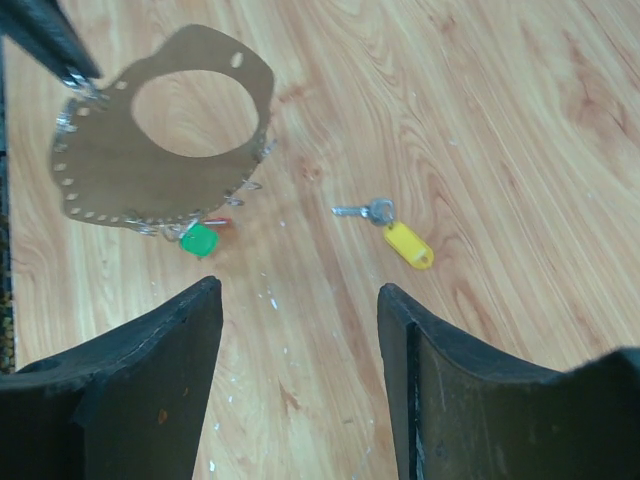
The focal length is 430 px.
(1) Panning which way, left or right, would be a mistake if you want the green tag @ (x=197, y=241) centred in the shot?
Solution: right
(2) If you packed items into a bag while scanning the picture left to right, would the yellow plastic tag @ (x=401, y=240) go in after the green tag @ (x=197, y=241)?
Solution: yes
